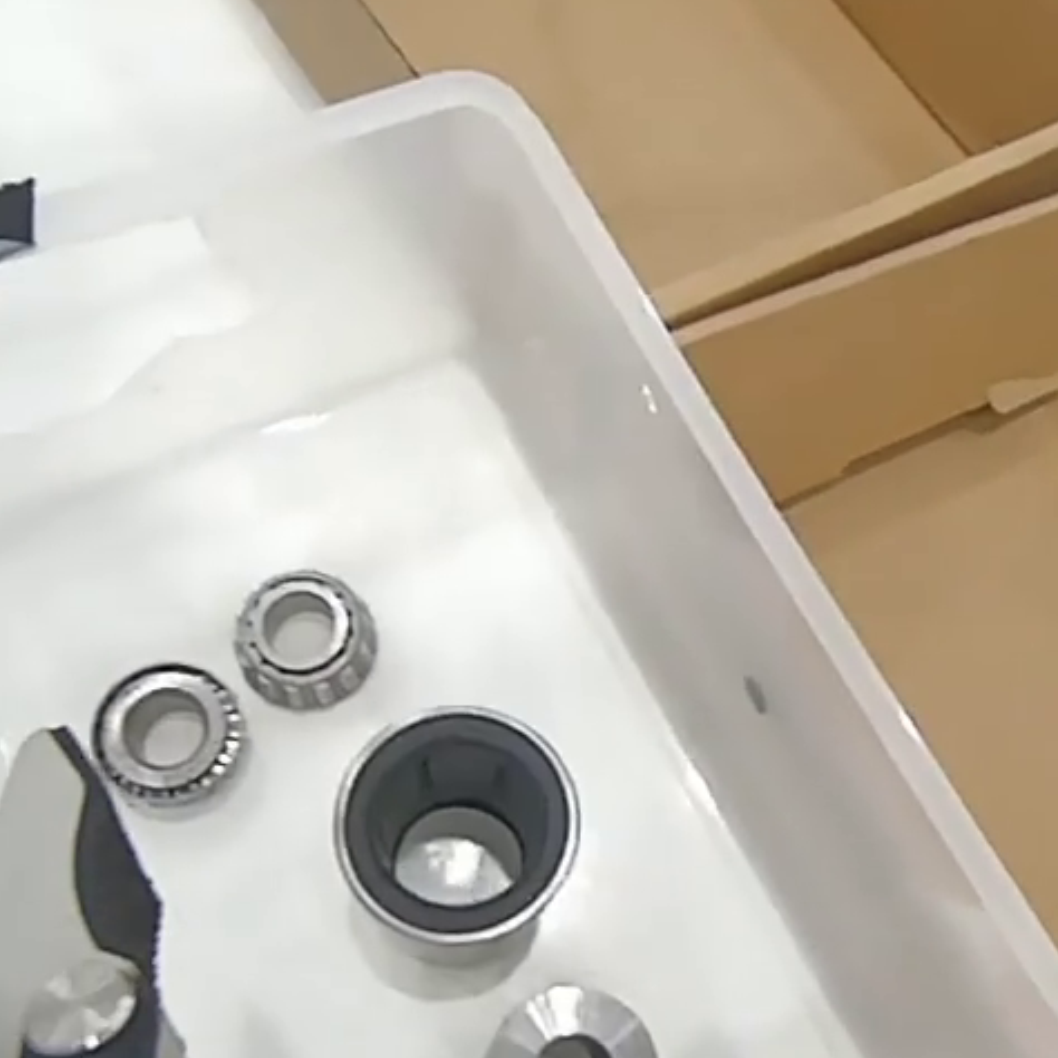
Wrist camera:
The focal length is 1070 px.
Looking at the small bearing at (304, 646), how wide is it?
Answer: 3.7 centimetres or so.
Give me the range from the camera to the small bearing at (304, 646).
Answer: Approximately 30.2 centimetres.
